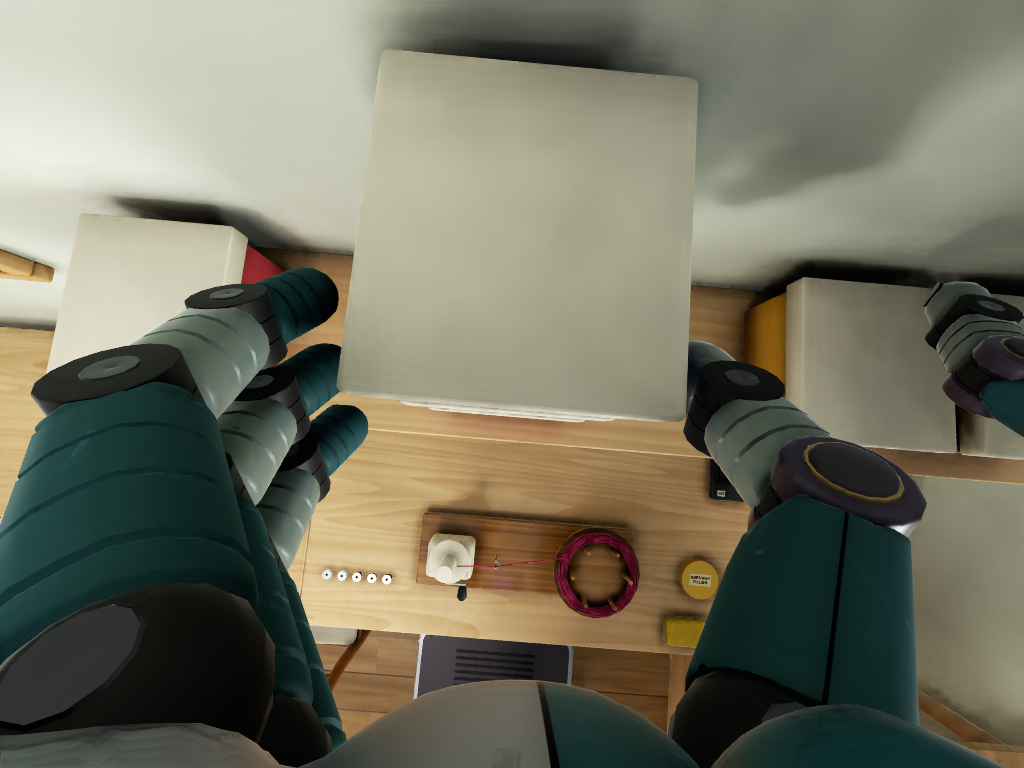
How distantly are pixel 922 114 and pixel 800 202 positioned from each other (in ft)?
0.256

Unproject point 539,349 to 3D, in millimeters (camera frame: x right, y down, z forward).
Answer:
(10, -13, 148)

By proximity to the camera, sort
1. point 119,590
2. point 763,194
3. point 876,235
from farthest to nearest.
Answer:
point 876,235 > point 763,194 > point 119,590

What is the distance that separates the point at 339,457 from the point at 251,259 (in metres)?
0.268

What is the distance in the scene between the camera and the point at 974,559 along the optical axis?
104.9 cm

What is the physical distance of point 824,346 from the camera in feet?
1.095

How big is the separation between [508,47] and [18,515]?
221 mm

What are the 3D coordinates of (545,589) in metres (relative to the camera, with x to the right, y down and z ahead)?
(0.078, 0.476, 0.942)

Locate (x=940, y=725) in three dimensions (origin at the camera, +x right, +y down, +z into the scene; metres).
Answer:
(1.152, 0.918, 1.094)

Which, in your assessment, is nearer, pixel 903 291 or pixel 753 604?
pixel 753 604

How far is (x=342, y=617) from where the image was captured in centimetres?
95.1

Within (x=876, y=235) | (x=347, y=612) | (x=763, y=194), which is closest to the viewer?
(x=763, y=194)

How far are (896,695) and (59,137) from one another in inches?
18.81

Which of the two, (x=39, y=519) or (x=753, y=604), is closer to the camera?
(x=39, y=519)

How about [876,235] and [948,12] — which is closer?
[948,12]

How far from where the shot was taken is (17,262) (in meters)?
0.517

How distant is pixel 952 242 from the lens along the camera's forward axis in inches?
12.19

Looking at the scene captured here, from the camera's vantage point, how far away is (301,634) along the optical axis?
123 mm

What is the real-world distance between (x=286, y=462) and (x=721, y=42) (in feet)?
0.848

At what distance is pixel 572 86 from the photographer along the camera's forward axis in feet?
0.523

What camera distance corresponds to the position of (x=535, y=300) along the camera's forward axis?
0.491ft

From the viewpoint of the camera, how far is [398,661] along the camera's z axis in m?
1.650
